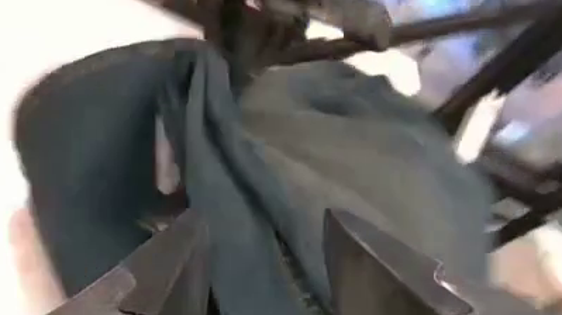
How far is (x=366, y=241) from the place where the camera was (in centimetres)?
8.7

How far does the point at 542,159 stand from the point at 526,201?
0.298 feet

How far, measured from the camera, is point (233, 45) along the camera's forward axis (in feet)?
1.02

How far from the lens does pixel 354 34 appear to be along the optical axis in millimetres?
285

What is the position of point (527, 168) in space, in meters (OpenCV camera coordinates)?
(0.363, 0.015, 0.727)

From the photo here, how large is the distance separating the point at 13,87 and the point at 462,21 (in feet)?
1.58

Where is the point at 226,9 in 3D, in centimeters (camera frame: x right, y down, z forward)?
(-3.7, -9.9, 30.1)

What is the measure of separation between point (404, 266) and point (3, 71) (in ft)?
1.32

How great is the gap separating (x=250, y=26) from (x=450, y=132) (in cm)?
40.7

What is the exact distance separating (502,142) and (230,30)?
0.57 meters

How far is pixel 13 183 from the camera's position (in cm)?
31.7

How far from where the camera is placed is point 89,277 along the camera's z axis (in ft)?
0.93

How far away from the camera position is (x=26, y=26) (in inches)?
16.07

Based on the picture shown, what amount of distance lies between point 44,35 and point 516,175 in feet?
2.13

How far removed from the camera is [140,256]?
76 mm

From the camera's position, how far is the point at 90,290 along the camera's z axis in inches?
2.51

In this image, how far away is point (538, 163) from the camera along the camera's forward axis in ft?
2.47

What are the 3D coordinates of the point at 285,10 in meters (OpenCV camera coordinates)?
(0.002, -0.096, 0.300)
